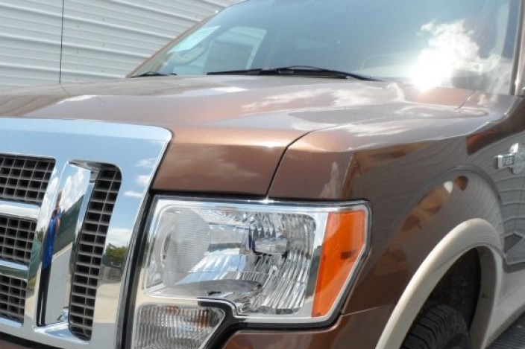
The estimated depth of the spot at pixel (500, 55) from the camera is 295 centimeters.
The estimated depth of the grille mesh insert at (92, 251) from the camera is 209 centimeters.
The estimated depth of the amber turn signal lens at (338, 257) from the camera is 199 centimeters.
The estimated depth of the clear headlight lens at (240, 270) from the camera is 201 centimeters.
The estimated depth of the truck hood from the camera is 216 centimeters.
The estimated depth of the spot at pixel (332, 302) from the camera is 199 centimeters.
